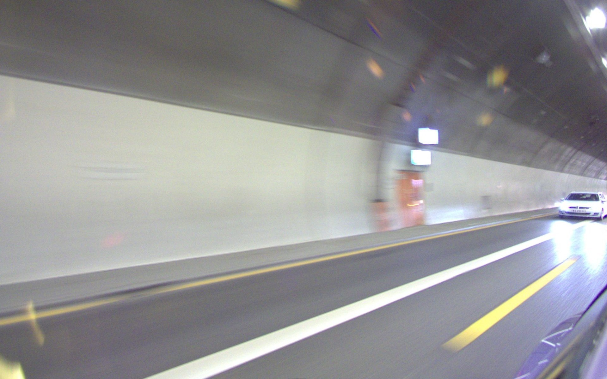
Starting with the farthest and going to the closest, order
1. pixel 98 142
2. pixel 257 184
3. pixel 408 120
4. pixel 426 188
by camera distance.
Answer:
1. pixel 426 188
2. pixel 408 120
3. pixel 257 184
4. pixel 98 142

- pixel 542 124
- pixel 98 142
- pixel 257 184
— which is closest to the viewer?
pixel 98 142

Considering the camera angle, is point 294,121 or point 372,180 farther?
point 372,180

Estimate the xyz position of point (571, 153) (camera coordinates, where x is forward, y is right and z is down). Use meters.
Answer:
(26.35, 22.87, -2.62)

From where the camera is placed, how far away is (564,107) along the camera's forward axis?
17877mm

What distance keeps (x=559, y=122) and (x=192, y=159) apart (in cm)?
2272

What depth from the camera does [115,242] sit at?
5.61 meters

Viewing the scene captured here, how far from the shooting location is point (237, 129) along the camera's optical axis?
7191mm

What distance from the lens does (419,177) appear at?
12.7 meters

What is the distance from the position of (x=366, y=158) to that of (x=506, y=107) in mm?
8790

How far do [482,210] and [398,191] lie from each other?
25.3 ft

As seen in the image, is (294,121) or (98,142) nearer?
(98,142)

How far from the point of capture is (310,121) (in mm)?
8415

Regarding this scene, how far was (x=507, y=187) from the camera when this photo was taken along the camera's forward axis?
1940cm

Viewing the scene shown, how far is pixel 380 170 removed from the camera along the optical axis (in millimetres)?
10659

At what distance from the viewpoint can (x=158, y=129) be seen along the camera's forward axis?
6144 millimetres

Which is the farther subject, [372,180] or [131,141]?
[372,180]

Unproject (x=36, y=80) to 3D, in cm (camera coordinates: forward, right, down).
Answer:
(483, -404, -156)

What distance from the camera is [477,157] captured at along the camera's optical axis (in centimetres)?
1581

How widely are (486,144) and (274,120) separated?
12816mm

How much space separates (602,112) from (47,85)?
98.7 ft

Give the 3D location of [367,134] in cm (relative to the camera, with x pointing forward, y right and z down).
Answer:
(1001, 216, -159)

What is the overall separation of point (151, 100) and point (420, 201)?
10460 millimetres
